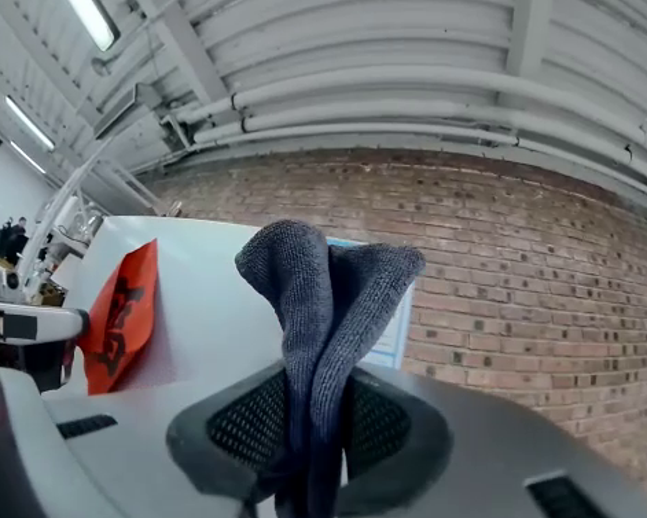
Prompt: is the camera less than 0.2 m away from the fridge at pixel (208, 287)
Write 1 for yes and 0 for no.
Response: 1

Prompt: What's the camera depth reading for the cloth at pixel (323, 301) (m)?
Response: 0.091 m

Prompt: What's the distance to the spot at (136, 157) from the camera position (m)?
Response: 1.548 m

